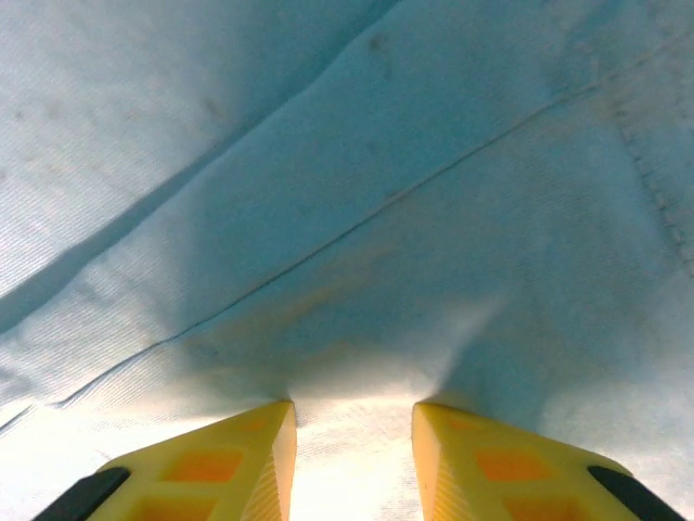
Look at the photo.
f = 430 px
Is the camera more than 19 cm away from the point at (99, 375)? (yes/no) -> no
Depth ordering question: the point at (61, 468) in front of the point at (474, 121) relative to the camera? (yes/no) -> no
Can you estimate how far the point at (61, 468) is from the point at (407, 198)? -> ~13.6 cm
